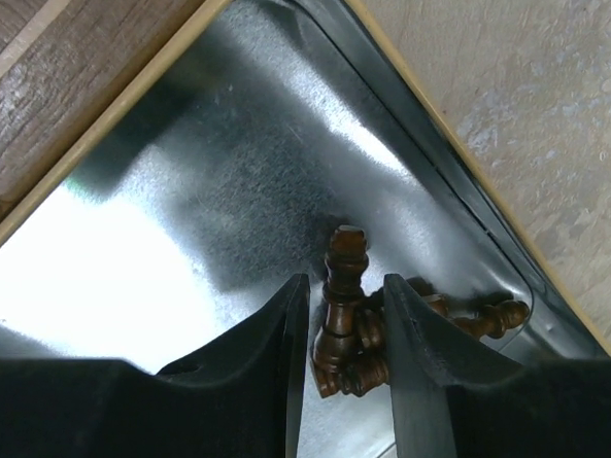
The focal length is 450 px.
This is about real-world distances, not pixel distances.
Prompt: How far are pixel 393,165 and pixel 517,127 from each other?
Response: ~54 mm.

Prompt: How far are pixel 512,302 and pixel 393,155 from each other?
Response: ~87 mm.

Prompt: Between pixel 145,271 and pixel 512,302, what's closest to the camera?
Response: Pixel 145,271.

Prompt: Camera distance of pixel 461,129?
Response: ~162 mm.

